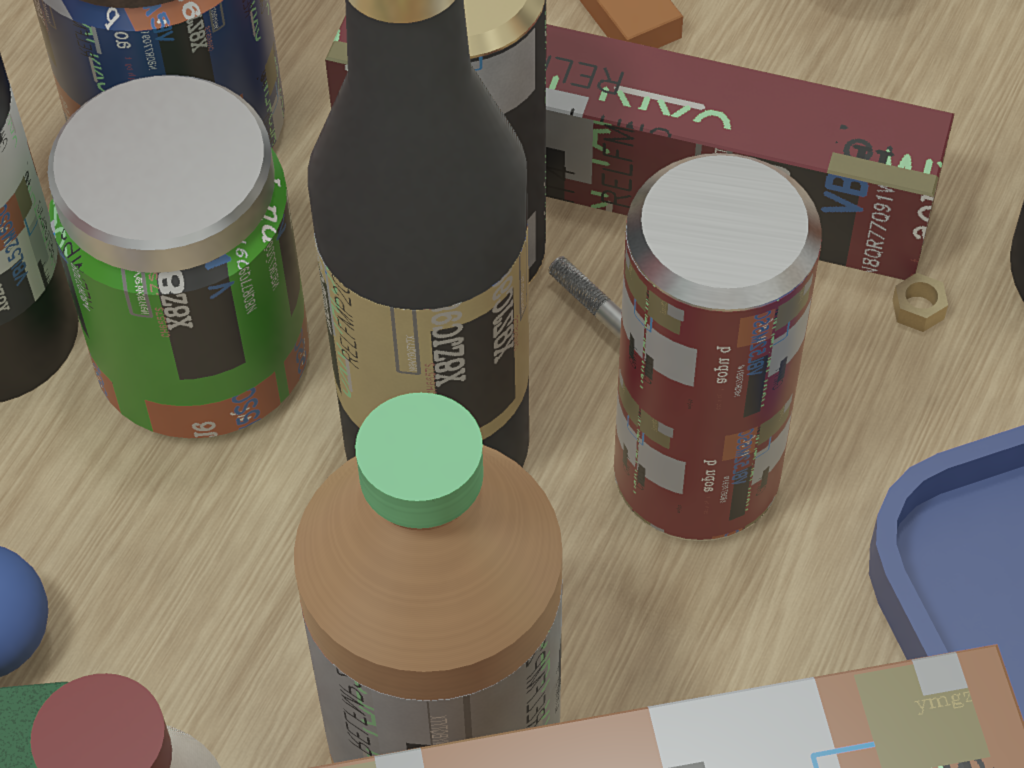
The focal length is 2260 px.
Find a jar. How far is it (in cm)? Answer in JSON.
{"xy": [180, 255], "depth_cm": 64.9}
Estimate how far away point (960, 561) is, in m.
0.701
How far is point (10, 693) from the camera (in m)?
0.655
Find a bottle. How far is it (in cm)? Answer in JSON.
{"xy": [429, 586], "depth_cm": 54.8}
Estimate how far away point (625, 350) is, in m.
0.650
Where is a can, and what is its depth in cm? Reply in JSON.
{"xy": [711, 341], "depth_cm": 61.2}
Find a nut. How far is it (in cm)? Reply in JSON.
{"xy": [922, 290], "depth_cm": 75.6}
